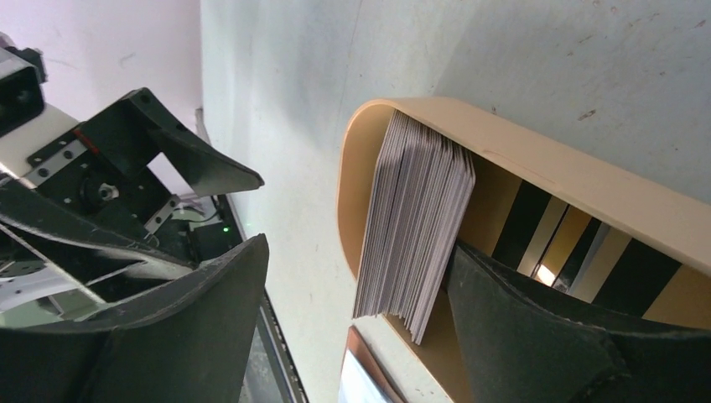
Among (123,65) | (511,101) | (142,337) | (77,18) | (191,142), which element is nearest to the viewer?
(142,337)

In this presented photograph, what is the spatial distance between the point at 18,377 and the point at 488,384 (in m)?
0.100

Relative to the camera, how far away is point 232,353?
107 millimetres

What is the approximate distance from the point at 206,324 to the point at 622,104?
0.137 m

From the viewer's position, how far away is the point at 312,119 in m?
0.304

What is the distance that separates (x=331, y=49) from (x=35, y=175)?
0.694ft

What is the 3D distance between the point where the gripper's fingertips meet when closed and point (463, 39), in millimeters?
101

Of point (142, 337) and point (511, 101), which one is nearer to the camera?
point (142, 337)

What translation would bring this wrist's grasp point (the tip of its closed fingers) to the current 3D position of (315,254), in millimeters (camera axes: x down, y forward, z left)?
(35, 207, 41)

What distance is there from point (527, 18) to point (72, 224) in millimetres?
265

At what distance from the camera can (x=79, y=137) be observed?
0.256 m

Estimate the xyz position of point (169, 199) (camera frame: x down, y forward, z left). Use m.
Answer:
(-0.002, 0.314, 0.165)

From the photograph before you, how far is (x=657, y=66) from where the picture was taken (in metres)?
0.104

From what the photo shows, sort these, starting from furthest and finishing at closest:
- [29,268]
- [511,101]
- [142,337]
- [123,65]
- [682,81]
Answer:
[123,65]
[29,268]
[511,101]
[682,81]
[142,337]

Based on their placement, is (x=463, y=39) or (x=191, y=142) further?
(x=191, y=142)

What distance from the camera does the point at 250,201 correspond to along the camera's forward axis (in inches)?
21.08

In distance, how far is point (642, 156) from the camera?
0.363 ft

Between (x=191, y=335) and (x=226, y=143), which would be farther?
(x=226, y=143)

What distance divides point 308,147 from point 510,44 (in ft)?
0.693

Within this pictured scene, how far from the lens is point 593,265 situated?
11.9 centimetres

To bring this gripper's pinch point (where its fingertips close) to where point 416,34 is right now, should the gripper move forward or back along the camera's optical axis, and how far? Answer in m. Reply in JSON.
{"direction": "forward", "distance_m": 0.034}

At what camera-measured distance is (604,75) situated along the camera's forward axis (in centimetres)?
11.6

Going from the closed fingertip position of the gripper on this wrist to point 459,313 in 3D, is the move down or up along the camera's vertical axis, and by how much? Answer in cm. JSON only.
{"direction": "down", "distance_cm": 2.2}

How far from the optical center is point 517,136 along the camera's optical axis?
126 mm

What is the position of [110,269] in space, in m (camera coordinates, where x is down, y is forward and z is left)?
(0.045, 0.239, 0.166)

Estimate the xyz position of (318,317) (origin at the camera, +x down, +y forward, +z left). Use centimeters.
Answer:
(12.3, 38.4, 4.3)

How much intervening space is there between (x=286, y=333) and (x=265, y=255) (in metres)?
0.408
